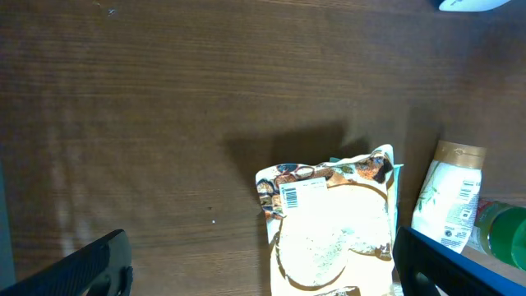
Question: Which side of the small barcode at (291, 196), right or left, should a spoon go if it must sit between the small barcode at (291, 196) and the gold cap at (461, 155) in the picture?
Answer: right

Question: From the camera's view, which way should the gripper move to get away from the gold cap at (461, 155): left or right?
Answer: left

